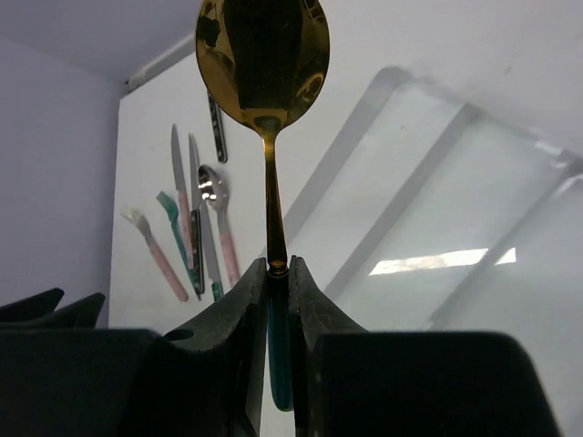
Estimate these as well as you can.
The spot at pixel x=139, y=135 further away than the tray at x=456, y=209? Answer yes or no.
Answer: Yes.
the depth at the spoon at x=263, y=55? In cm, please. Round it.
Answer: 11 centimetres.
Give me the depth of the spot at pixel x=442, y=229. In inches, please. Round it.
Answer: 11 inches.
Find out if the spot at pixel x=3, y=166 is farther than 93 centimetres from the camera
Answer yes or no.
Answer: No.
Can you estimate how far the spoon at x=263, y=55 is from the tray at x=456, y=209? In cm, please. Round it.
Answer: 23 centimetres.
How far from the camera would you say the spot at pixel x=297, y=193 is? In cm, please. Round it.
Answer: 39 centimetres.
